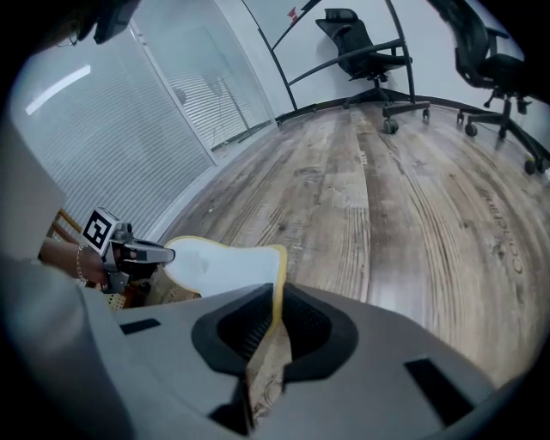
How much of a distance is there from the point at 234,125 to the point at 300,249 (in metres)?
1.126

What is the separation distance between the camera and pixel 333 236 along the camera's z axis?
0.638 ft

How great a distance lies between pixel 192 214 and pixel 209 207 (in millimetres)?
107

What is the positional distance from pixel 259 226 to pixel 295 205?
0.288 ft

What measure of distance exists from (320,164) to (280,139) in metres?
0.540

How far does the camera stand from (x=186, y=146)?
0.612 m

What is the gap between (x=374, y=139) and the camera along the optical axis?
1.130 feet

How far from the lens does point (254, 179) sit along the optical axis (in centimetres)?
45.1

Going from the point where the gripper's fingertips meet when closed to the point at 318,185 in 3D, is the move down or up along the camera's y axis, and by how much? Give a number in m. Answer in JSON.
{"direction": "up", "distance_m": 0.143}

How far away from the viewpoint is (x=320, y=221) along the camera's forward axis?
0.731 ft

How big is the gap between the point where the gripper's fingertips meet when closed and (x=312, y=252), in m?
0.104

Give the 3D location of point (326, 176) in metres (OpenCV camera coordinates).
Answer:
(0.116, -0.116, 0.302)

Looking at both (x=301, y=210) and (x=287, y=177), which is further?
(x=287, y=177)

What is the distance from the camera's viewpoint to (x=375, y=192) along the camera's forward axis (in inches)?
8.39

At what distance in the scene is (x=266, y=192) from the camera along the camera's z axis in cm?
35.5

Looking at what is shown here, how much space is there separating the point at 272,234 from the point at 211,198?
0.390 meters

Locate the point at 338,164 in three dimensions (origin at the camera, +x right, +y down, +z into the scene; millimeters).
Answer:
(160, -160, 318)

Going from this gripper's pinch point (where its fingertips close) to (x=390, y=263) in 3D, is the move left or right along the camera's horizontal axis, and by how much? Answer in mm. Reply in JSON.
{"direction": "right", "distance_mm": 152}

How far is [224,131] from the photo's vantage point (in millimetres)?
798

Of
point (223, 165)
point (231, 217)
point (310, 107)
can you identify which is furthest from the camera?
point (310, 107)

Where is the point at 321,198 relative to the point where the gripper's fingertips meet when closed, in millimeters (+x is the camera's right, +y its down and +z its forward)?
(95, -105, 153)

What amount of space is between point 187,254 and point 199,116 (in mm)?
932

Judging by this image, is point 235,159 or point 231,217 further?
point 235,159

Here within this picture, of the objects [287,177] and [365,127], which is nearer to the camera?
[287,177]

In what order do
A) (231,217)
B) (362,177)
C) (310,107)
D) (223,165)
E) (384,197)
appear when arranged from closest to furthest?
(384,197), (362,177), (231,217), (223,165), (310,107)

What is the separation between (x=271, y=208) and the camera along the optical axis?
0.302 meters

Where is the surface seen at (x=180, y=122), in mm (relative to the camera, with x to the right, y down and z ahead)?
(-590, -604, 546)
